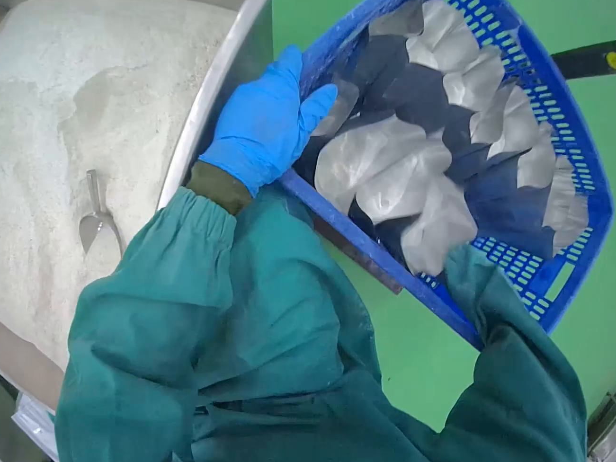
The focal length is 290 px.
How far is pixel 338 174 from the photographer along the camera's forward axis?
0.501 meters

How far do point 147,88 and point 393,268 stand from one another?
0.400 metres

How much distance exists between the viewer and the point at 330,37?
0.248 meters

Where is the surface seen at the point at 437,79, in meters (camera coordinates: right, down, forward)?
(0.177, -0.213, 0.336)

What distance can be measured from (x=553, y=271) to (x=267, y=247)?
571 mm

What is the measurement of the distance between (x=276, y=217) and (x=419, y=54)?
441 mm

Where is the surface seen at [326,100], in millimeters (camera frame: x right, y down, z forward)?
(16, -117, 243)

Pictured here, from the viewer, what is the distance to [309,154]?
35.5 cm

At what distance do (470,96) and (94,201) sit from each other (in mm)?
722

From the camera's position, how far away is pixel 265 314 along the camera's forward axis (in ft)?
0.910

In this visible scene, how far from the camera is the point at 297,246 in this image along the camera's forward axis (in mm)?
298

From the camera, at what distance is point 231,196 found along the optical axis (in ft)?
0.713

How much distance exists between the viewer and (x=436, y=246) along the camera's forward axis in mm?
446

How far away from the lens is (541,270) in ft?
1.502

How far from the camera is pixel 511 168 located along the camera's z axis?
0.396m

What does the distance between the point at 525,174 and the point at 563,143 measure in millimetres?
129

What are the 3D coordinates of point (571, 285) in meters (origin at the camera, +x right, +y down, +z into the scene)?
(0.509, 0.101, 0.383)
